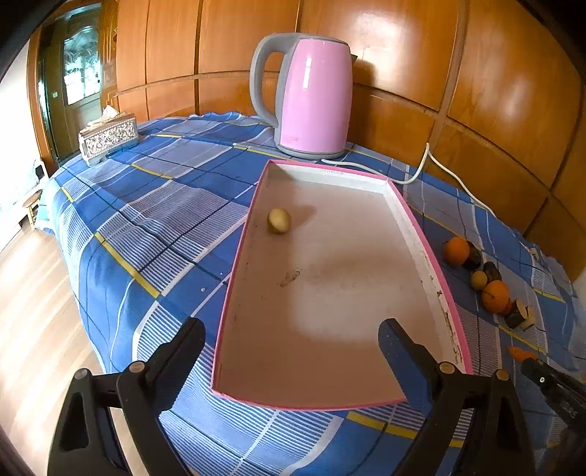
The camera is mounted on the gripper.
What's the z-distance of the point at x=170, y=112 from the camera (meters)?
around 0.681 meters
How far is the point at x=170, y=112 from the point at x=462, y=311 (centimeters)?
around 105.2 centimeters
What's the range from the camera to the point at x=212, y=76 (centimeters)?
around 52.6 centimeters
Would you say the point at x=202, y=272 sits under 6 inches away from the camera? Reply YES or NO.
NO
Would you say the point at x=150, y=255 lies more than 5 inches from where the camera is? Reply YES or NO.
YES
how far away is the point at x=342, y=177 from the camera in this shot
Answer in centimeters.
around 31.0 centimeters
